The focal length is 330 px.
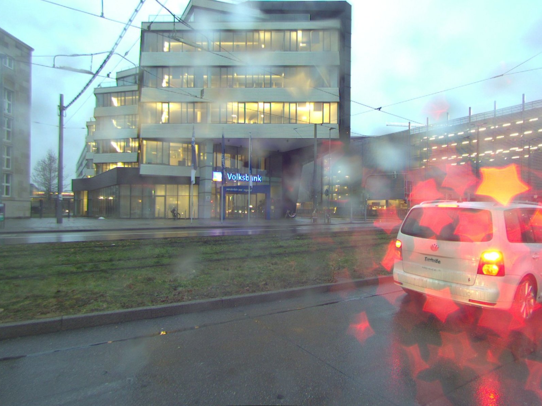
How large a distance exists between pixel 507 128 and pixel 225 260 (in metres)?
85.2

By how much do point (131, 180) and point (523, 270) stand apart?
38108 mm

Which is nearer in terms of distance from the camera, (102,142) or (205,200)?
(205,200)

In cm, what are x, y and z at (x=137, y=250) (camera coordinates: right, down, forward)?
(-399, 135, 981)

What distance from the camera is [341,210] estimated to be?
7801 cm

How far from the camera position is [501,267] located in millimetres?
4327

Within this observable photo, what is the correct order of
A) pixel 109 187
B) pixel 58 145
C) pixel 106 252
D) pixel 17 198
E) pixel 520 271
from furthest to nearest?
pixel 109 187 > pixel 17 198 > pixel 58 145 > pixel 106 252 > pixel 520 271

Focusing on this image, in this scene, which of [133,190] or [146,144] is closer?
[146,144]

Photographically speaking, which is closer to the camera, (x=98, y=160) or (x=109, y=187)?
(x=109, y=187)

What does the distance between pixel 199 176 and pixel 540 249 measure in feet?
114

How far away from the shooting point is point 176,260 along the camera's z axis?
8115 millimetres

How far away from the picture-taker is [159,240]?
12965mm

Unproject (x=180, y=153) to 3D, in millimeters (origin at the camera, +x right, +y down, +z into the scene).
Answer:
(-10015, -5256, 36562)

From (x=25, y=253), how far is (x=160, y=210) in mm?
29751

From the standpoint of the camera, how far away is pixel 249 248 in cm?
1052

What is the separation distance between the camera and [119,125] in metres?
53.0

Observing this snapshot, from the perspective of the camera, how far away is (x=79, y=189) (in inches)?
2064

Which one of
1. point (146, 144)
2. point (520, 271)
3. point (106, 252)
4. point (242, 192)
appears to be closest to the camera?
point (520, 271)

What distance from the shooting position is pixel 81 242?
11722mm

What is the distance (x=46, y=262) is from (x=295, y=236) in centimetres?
959

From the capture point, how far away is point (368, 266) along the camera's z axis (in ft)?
24.9

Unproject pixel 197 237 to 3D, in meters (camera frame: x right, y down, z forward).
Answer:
(-3.23, 1.45, 14.62)

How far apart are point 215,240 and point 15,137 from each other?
89.3ft
